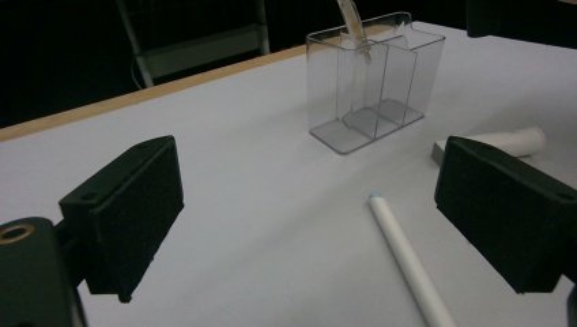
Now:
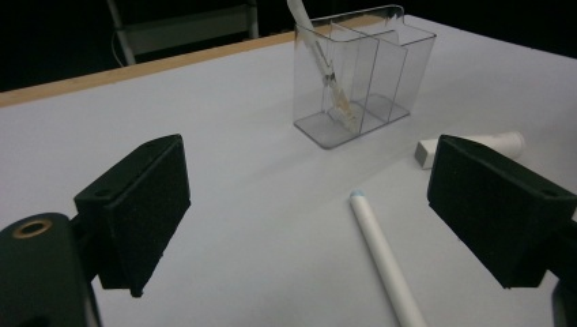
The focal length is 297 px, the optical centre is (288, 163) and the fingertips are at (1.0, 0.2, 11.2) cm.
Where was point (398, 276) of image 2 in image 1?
[423, 277]
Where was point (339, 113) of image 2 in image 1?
[353, 120]
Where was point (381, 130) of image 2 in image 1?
[396, 133]
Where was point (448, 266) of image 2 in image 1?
[472, 268]
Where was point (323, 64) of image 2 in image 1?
[335, 73]
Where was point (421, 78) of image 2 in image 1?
[433, 80]
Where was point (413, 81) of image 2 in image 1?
[425, 83]
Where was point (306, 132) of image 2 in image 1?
[322, 140]
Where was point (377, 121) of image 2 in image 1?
[392, 126]
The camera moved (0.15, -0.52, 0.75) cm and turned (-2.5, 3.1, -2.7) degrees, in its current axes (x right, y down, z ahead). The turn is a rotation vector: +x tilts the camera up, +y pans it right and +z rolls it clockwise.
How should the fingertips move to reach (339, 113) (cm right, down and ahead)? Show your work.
Same point in image 1: (353, 120)
Lens distortion: small
With the camera's turn undone = (353, 120) rotated by (2.5, -3.1, 2.7) degrees = (339, 110)
Disparity in y = 110 - 113 = -3 px, too small to triangulate
Depth ≈ 26.5 cm
Right of the camera = (x - centre x) * depth / focal length = (339 - 288) * 26.5 / 297 = 4.6 cm
Down from the camera = (y - centre y) * depth / focal length = (113 - 163) * 26.5 / 297 = -4.5 cm
Offset = (right, down, depth) - fingertips = (4.6, -4.5, 26.5) - (1.0, 0.2, 11.2) = (3.6, -4.7, 15.3) cm
If I closed now, would that point be between the fingertips? no
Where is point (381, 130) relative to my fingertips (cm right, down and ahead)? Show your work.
Same point in image 1: (396, 133)
Lens distortion: small
With the camera's turn undone = (396, 133) rotated by (2.5, -3.1, 2.7) degrees = (380, 125)
Disparity in y = 125 - 130 = -5 px, too small to triangulate
Depth ≈ 31.3 cm
Right of the camera ≈ 9.9 cm
Down from the camera ≈ -3.6 cm
Offset = (right, down, depth) - fingertips = (9.9, -3.6, 31.3) - (1.0, 0.2, 11.2) = (8.9, -3.8, 20.1) cm
If I closed now, would that point be between the fingertips? no
